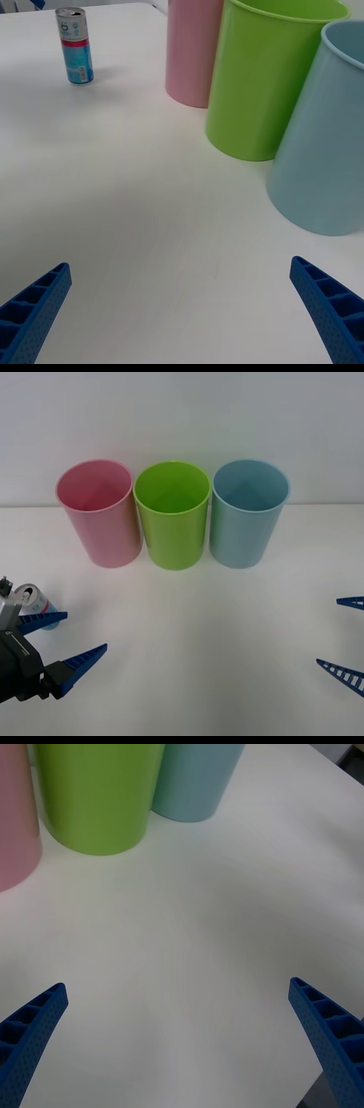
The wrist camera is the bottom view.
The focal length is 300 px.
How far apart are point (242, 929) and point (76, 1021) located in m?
0.228

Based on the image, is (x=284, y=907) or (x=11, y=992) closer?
(x=11, y=992)

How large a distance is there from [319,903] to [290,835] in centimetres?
15.4

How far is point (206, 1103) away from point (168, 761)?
0.417 metres

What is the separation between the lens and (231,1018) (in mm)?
333

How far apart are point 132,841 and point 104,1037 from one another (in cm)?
25.9

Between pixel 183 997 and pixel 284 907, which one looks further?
pixel 284 907

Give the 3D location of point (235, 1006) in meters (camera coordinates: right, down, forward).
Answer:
(0.060, 0.090, 0.340)

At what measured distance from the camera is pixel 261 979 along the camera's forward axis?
36.6 cm

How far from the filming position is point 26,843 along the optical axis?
332 millimetres

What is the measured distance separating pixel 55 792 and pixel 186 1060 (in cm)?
33.0

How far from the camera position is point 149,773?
1.105ft

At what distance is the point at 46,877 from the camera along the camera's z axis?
374 mm

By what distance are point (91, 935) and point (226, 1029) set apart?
0.603 ft

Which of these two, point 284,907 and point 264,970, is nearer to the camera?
point 264,970

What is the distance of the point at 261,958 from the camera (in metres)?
0.381

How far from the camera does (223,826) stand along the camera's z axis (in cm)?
50.7

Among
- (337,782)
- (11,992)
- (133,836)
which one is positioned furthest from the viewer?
(337,782)

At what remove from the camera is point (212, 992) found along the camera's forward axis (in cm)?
34.2

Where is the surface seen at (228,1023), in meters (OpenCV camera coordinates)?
(0.050, 0.105, 0.329)

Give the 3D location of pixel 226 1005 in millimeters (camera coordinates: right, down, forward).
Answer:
(49, 88, 338)

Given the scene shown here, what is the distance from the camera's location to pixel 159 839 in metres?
0.454

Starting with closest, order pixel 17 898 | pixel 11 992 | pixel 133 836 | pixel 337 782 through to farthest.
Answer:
pixel 11 992 → pixel 17 898 → pixel 133 836 → pixel 337 782
